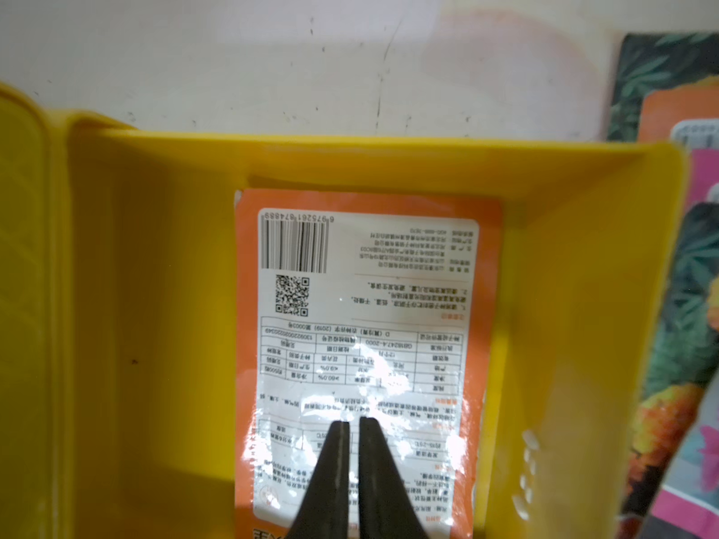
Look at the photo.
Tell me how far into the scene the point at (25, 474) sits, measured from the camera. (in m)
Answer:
I'd estimate 0.072m.
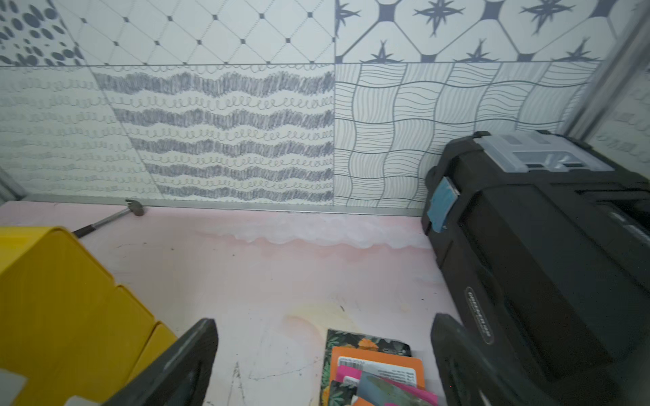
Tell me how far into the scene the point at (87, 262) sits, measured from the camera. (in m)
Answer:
I'd estimate 0.184m.
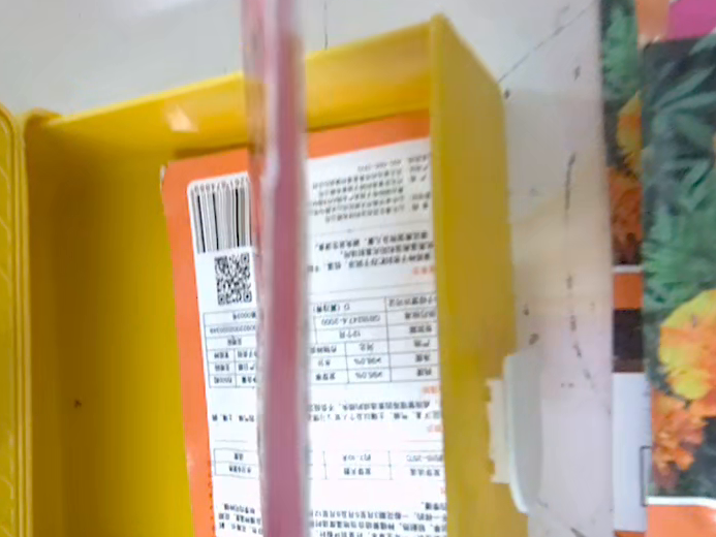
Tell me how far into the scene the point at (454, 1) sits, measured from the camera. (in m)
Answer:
I'd estimate 0.227m.
